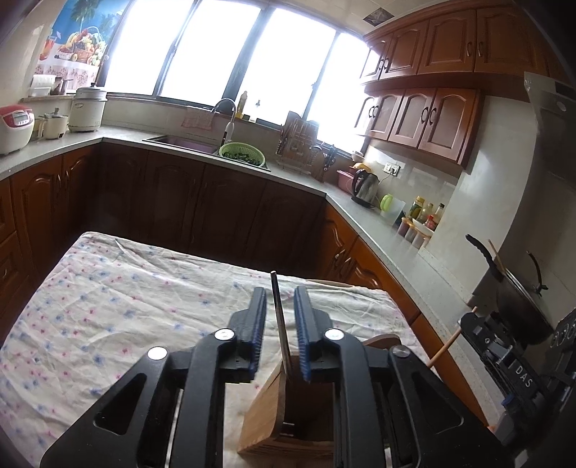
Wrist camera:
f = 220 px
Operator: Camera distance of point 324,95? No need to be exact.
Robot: ~167 cm
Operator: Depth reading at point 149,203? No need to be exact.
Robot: ~117 cm
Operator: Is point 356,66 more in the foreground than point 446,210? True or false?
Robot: false
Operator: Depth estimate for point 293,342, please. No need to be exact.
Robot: ~33 cm
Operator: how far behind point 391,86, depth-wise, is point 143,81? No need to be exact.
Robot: ~22 cm
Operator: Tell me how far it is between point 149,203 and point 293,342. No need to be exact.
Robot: ~121 cm
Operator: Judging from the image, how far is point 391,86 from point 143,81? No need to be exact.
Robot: ~201 cm
